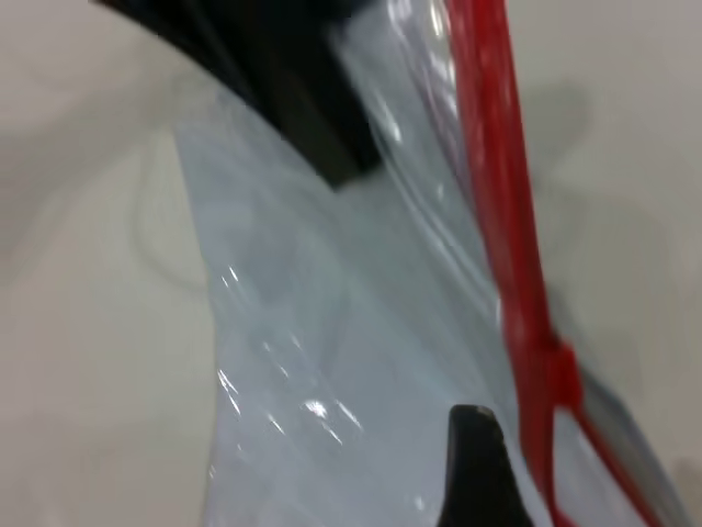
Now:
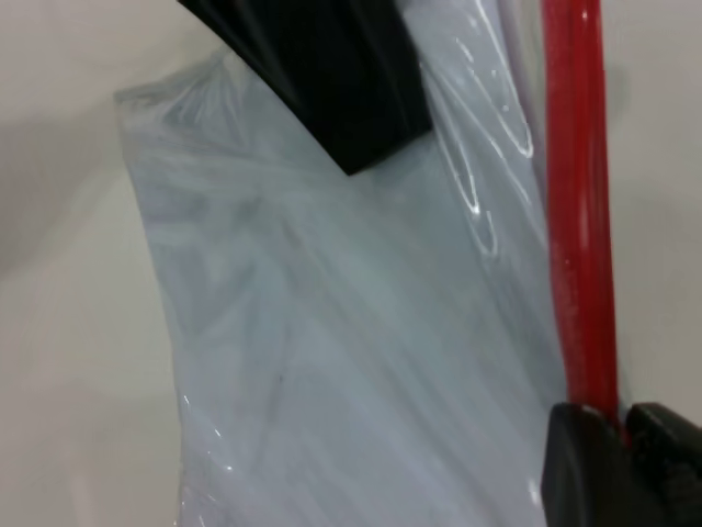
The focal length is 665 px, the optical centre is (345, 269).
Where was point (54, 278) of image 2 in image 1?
[14, 303]
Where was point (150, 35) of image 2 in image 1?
[107, 49]
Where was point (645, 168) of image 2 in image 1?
[609, 176]
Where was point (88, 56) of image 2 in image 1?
[44, 72]
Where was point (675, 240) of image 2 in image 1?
[640, 250]
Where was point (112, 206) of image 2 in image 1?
[71, 228]
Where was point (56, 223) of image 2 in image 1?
[15, 246]
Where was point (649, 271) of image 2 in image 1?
[615, 283]
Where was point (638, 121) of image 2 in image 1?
[601, 127]
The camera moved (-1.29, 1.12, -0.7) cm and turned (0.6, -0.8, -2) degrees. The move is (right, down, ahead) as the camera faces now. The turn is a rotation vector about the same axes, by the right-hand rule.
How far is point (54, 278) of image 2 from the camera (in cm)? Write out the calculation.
Same point in image 1: (14, 303)
Lens distortion: small
Corrected for the turn = (14, 303) rotated by (-0.6, 0.8, 2) degrees = (24, 298)
Shift in x = 24 − 54 = -30 px
Pixels from centre = 24 − 345 = -321 px
Depth = (focal length × move right − pixels from centre × move ahead) ÷ shift = (665 × (-1.29) − (-321) × (-0.7)) ÷ (-30) = (-857.85 − 224.7) ÷ (-30) = -1082.55 ÷ (-30) = 36.1 cm
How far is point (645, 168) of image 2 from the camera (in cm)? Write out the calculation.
Same point in image 1: (609, 176)
Lens distortion: small
Corrected for the turn = (609, 176) rotated by (-0.6, 0.8, 2) degrees = (622, 192)
Shift in y = 192 − 168 = 24 px
Pixels from centre = 192 − 269 = -77 px
Depth = (focal length × move down − pixels from centre × move ahead) ÷ shift = (665 × 1.12 − (-77) × (-0.7)) ÷ 24 = (744.8 − 53.9) ÷ 24 = 690.9 ÷ 24 = 28.8 cm
